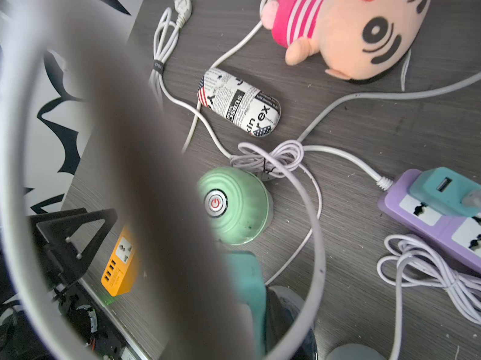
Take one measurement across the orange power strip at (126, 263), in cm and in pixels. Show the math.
Actual size ≈ 5.4 cm
Opposite edges: (110, 257), (138, 269)
Size in the image = √((138 - 110)² + (269 - 257)²) = 30 px
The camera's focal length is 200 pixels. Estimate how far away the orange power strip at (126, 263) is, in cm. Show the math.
Distance from the camera = focal length · actual size / size in the image = 200 · 5.4 / 30 = 36.0 cm
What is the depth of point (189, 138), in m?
0.380
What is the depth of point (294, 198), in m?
0.292
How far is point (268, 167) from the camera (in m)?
0.290
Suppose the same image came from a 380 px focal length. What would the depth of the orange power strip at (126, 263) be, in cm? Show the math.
Distance from the camera = focal length · actual size / size in the image = 380 · 5.4 / 30 = 68.4 cm
